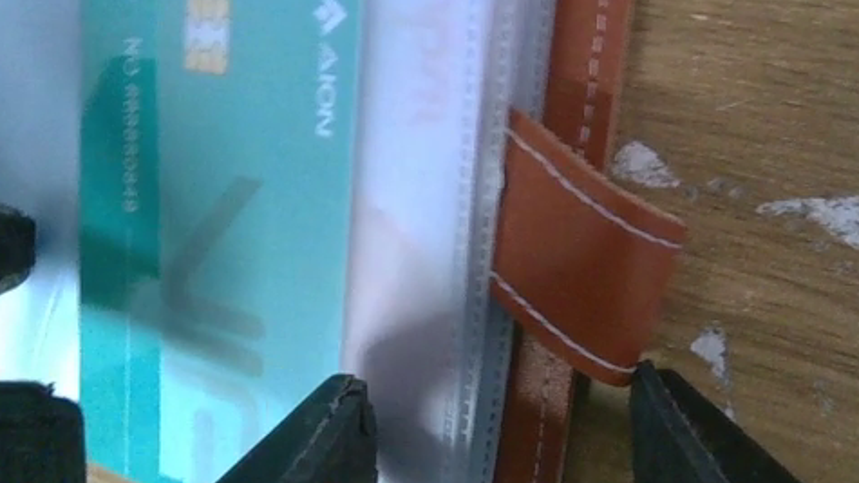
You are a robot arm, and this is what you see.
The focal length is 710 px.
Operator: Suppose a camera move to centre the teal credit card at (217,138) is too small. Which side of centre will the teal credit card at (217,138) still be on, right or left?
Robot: Left.
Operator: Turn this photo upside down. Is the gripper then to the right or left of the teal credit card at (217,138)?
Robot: Left.
